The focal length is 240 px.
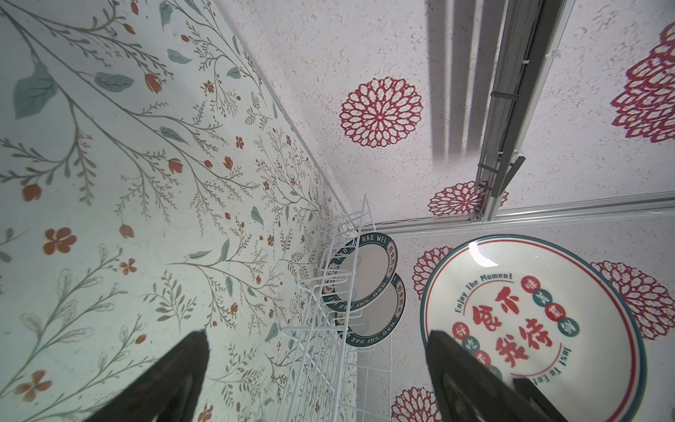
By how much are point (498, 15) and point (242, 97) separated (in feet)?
1.28

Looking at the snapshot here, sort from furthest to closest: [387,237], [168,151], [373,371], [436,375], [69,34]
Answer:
[373,371] > [387,237] > [168,151] > [69,34] > [436,375]

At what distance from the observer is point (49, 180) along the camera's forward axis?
0.15m

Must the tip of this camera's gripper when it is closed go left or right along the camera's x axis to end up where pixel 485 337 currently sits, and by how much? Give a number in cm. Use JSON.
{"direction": "right", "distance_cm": 19.6}

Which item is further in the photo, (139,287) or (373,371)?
(373,371)

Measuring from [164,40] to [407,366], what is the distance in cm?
84.9

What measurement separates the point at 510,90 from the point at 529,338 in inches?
11.13

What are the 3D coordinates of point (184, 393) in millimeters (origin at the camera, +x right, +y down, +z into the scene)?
(-42, 54, 74)

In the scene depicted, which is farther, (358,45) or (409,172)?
(409,172)

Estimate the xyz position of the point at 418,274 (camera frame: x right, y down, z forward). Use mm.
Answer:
(337, 204, 786)

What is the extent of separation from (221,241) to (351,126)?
383mm

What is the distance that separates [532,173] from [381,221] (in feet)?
1.45

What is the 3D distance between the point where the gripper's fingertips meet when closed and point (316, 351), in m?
0.42

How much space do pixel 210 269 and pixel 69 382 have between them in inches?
4.89

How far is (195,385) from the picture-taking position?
8.2 cm

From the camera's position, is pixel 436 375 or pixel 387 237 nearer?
pixel 436 375

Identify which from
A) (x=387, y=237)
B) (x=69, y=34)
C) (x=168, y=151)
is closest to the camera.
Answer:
(x=69, y=34)

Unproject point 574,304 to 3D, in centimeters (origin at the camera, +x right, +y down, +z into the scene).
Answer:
(27.7, 9.5, 25.4)

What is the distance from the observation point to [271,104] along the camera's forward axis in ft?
1.37

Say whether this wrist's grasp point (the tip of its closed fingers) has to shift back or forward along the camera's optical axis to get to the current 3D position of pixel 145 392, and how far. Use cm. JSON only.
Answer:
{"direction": "back", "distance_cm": 3.6}

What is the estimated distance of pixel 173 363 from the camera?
6.8 cm

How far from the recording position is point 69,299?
15.6cm

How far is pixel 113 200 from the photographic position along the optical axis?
186 mm

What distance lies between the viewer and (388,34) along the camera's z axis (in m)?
0.38

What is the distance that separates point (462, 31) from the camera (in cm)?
36.4

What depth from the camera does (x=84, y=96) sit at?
0.18 metres

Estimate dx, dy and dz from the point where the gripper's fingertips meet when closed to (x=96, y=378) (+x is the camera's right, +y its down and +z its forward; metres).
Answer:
(-0.153, 0.060, 0.070)
